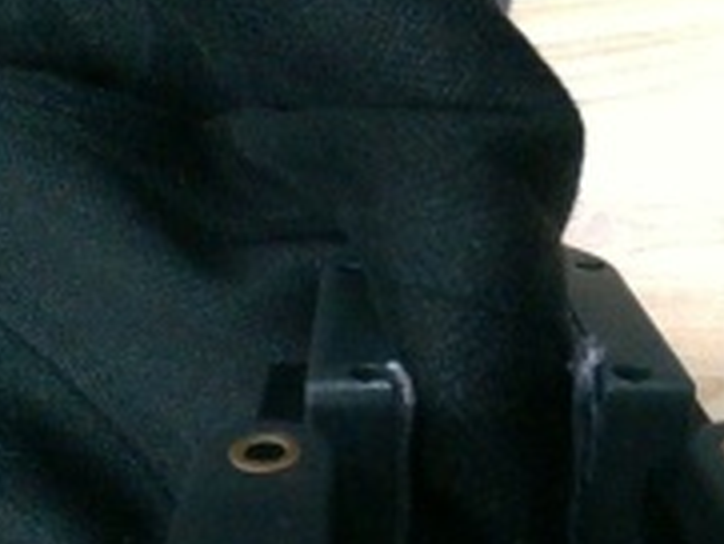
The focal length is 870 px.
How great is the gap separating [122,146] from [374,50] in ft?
0.226

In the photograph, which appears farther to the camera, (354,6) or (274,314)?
(274,314)

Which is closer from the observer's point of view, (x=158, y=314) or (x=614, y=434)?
(x=614, y=434)

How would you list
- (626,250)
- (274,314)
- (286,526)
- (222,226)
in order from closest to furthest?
(286,526), (274,314), (222,226), (626,250)

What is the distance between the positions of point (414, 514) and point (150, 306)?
0.061 meters

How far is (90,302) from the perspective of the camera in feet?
0.441

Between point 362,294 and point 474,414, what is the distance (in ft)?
0.079

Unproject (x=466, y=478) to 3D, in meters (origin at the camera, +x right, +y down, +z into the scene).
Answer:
(0.010, 0.019, 0.082)

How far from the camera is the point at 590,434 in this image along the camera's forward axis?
0.081 metres

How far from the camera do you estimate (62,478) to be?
0.123 meters

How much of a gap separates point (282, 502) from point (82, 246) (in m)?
0.084

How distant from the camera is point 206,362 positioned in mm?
121

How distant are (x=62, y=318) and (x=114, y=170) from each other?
27 millimetres

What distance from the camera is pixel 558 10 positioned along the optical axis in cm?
36.8

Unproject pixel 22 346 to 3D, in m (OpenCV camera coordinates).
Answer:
(-0.054, 0.012, 0.138)

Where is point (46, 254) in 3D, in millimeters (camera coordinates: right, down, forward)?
(-51, -3, 141)

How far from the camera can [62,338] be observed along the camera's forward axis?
134 mm

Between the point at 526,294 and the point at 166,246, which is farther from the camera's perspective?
the point at 166,246

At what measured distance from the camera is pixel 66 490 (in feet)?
0.399

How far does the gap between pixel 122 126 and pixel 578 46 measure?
0.835 feet

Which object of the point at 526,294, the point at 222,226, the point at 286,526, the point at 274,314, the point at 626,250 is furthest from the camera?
the point at 626,250

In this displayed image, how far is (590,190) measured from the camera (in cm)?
34.5

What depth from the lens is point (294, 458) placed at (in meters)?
0.073
